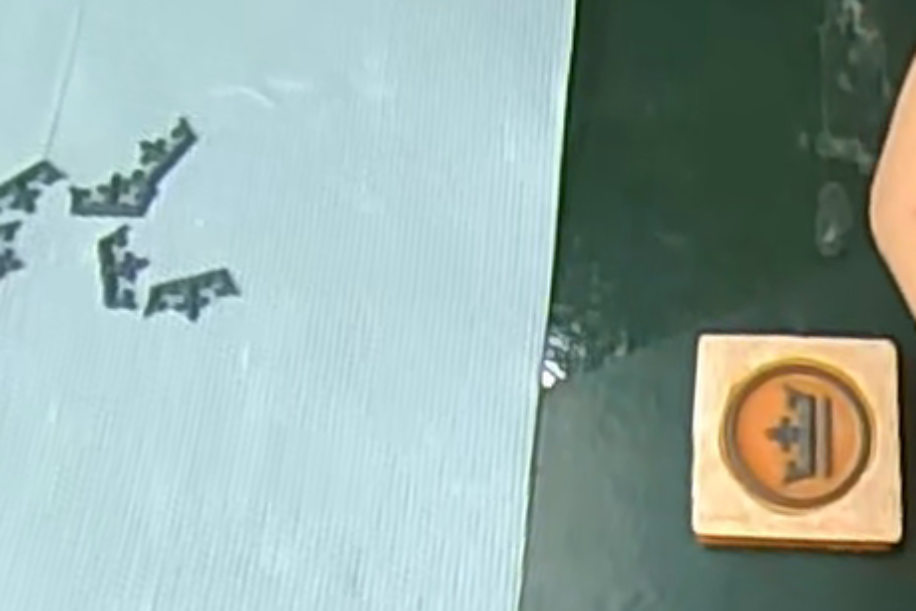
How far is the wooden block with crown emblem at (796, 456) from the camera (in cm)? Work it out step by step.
Edges: (796, 335), (796, 548)
True span ≈ 3.1 cm
Span in pixels = 548 - 335 = 213 px
Focal length ≈ 1460 px
Depth = focal length × true span / span in pixels = 1460 × 3.1 / 213 = 21.2 cm
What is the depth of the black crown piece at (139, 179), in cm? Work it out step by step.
Edges: (71, 213), (198, 136)
True span ≈ 2.4 cm
Span in pixels = √((198 - 71)² + (213 - 136)²) = 149 px
Depth = focal length × true span / span in pixels = 1460 × 2.4 / 149 = 23.5 cm
